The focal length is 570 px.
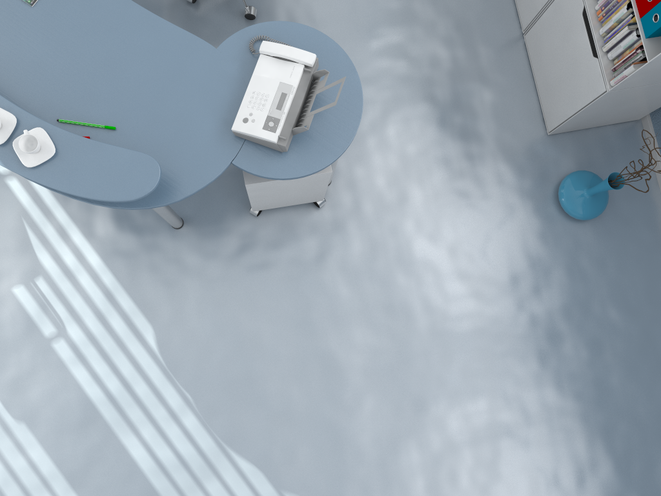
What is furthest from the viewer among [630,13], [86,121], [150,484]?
[150,484]

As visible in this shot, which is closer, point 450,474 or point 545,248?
point 450,474

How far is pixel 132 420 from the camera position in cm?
268

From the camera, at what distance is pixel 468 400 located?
282cm

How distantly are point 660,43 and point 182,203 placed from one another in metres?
2.17

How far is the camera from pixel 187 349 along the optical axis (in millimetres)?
2743

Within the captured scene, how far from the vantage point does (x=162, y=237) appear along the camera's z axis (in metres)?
2.80

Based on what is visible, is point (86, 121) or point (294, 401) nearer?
point (86, 121)

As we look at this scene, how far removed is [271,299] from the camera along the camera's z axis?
2806mm

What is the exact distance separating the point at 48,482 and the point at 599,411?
2.65 m

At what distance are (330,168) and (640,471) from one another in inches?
85.2

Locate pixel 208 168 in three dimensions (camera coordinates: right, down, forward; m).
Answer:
(-0.45, -0.29, 2.10)

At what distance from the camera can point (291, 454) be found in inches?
107

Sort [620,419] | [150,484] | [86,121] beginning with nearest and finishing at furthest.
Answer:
[86,121]
[150,484]
[620,419]

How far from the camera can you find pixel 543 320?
290cm

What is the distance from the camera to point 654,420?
9.44ft

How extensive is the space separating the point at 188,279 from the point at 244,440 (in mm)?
813

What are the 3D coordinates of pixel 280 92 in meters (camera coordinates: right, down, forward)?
(-0.18, -0.56, 2.07)

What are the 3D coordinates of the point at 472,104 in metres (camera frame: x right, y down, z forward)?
(0.75, -0.76, 3.02)

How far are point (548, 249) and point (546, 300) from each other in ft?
0.86

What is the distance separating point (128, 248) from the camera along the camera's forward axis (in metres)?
2.78

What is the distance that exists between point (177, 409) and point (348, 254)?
110 centimetres
